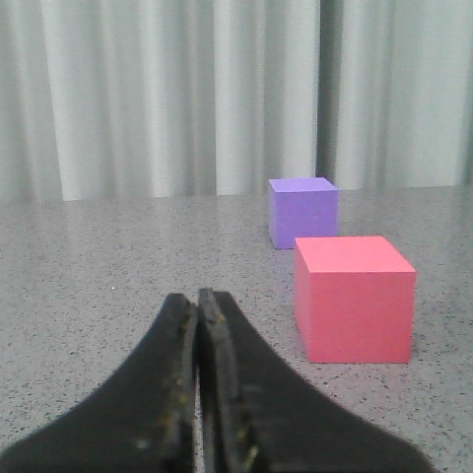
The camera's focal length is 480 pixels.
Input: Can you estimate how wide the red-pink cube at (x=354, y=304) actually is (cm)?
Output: around 7 centimetres
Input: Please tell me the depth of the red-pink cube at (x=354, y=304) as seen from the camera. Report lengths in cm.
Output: around 28 centimetres
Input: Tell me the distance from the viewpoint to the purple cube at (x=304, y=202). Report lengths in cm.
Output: around 47 centimetres
